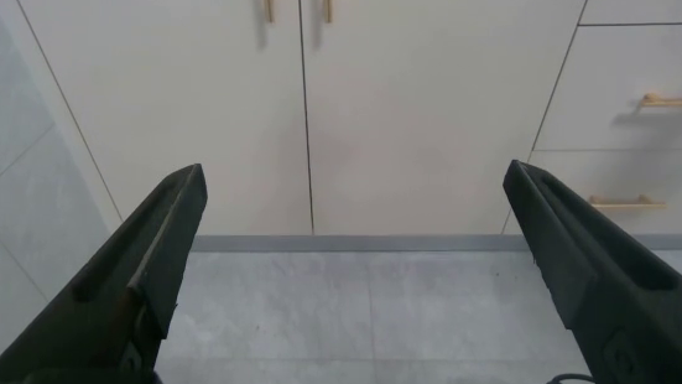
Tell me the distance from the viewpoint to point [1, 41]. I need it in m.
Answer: 0.564 m.
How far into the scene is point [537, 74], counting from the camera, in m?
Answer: 0.667 m.
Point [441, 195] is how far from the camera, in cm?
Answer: 83.5 cm.
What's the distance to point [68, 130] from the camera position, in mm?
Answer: 692 mm.
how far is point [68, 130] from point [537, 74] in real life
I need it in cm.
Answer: 81.2 cm.
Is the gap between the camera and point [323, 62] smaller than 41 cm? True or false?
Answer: False.
